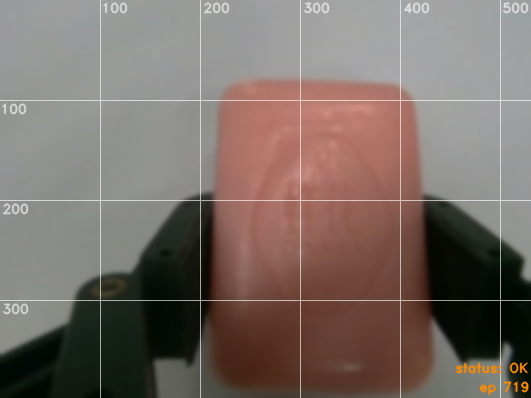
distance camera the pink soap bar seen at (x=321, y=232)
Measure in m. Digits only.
0.080
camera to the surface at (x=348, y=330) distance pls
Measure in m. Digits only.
0.078
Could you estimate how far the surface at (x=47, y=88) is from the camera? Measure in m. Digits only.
0.122
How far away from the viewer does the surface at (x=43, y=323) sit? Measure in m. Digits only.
0.106
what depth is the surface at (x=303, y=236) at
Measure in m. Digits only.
0.080
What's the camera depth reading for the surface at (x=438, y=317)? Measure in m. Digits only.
0.082
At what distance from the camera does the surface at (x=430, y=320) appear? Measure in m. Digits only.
0.082
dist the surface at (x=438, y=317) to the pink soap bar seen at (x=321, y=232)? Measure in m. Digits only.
0.034
